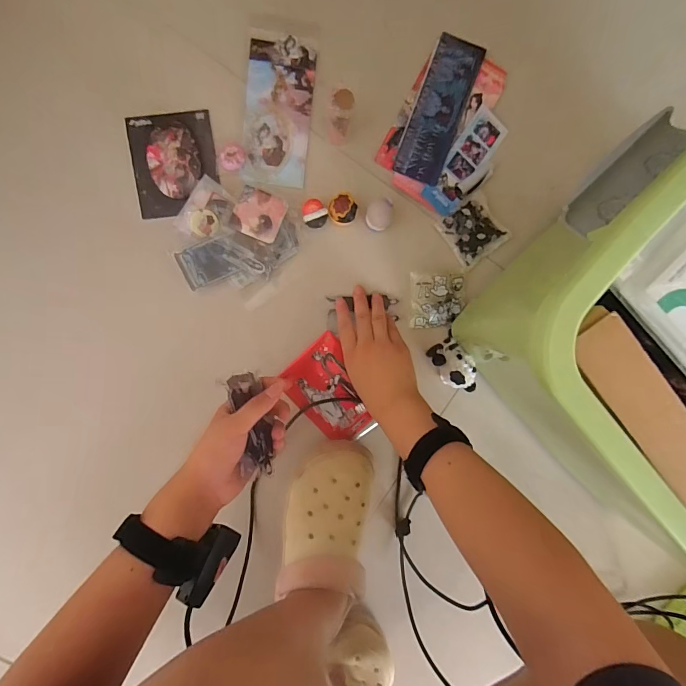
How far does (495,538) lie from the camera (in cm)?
27.3

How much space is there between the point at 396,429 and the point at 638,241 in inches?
10.21

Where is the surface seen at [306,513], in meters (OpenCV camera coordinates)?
(-0.044, 0.202, 0.457)

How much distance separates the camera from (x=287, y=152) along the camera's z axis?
0.484 m

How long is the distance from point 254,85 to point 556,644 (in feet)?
1.948

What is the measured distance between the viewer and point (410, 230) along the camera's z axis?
49.3 cm

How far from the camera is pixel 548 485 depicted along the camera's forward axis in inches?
23.20

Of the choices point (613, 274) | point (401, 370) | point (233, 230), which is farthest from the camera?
point (233, 230)

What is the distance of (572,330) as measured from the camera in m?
0.243

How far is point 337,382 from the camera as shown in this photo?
0.505 m

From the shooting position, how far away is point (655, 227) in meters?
0.243

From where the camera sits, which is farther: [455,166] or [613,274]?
[455,166]

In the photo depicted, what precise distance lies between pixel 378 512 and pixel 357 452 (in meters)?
0.117

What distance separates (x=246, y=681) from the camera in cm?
19.2

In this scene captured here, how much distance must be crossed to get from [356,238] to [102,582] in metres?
0.427

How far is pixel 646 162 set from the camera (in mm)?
304

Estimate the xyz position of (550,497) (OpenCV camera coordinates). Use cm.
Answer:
(31.4, 23.4, 59.2)

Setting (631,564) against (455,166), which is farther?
(631,564)

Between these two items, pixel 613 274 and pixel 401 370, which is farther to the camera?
pixel 401 370

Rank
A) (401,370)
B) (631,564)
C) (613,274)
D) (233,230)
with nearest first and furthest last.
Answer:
(613,274) → (401,370) → (233,230) → (631,564)

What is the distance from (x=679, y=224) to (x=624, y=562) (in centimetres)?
53.8

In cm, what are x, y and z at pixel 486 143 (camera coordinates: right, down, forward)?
(18.2, -25.3, 50.4)

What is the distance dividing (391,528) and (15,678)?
39.8 cm
